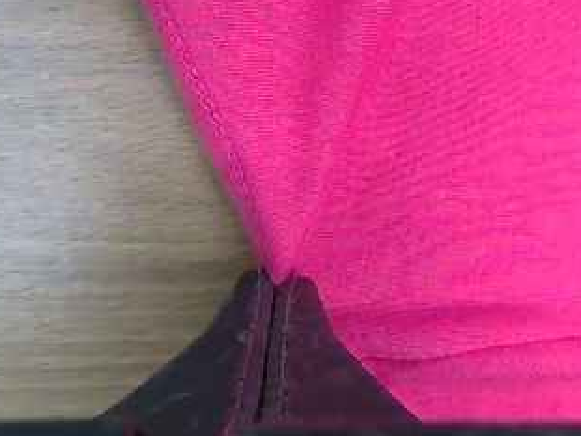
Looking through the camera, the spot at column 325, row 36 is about 0.135 meters away.
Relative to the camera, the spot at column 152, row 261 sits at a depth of 0.147 meters.
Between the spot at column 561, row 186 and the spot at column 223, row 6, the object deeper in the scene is the spot at column 561, row 186.
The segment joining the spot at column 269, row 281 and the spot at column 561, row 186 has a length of 0.065 meters.
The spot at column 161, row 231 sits 0.146 meters from the camera.
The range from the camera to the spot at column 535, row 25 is 0.143 meters.
